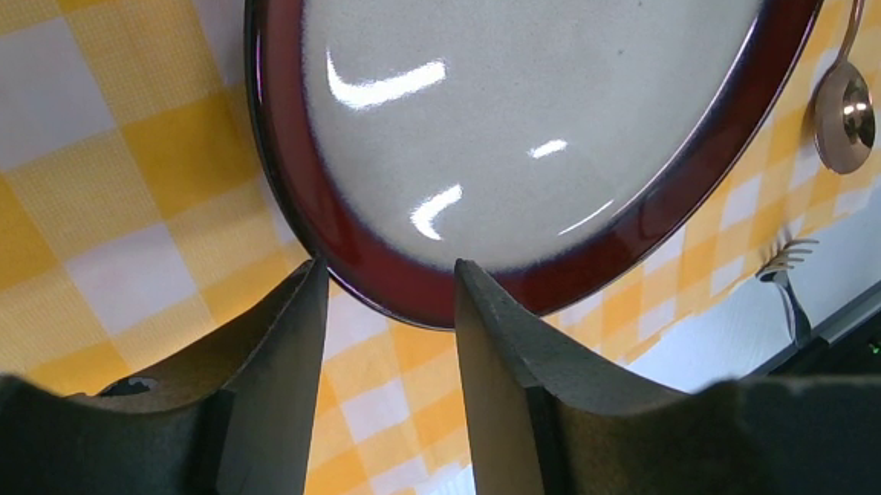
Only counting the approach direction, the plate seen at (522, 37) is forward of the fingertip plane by 6.3 cm.
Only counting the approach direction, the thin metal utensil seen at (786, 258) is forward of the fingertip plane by 10.9 cm.
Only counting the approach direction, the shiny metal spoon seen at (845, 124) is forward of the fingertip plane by 12.4 cm.
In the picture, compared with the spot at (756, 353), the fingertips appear higher.
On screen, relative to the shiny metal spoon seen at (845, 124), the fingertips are lower.
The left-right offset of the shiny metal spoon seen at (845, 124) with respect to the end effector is 21.3 cm to the right.
